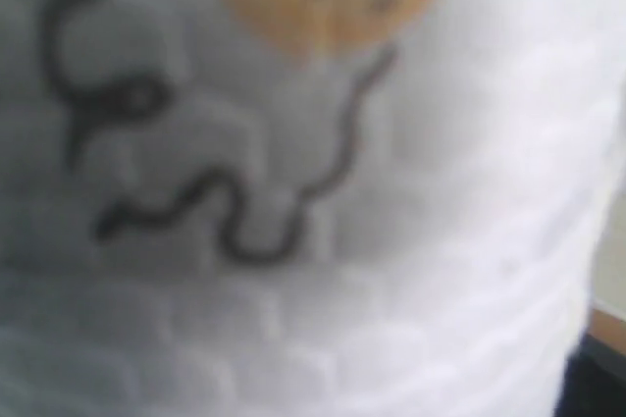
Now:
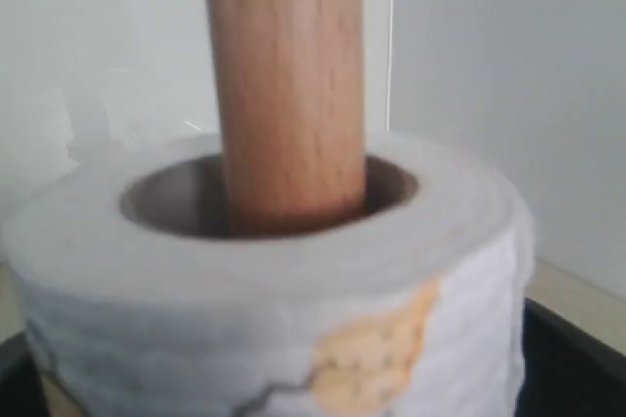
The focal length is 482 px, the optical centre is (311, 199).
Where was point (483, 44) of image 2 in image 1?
out of view
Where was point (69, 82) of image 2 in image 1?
out of view
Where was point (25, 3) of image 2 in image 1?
out of view
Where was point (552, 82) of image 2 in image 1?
out of view
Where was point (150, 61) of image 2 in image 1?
out of view
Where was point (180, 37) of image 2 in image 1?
out of view
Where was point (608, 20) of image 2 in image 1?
out of view
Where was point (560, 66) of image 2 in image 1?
out of view
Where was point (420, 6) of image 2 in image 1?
out of view
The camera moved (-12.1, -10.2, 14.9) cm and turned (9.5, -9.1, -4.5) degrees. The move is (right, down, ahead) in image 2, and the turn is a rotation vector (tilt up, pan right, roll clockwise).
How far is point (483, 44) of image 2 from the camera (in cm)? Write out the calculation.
In image 1: out of view, so can't triangulate
Depth ≈ 65.1 cm
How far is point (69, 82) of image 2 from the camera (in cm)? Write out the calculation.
In image 1: out of view, so can't triangulate
Depth ≈ 59.7 cm
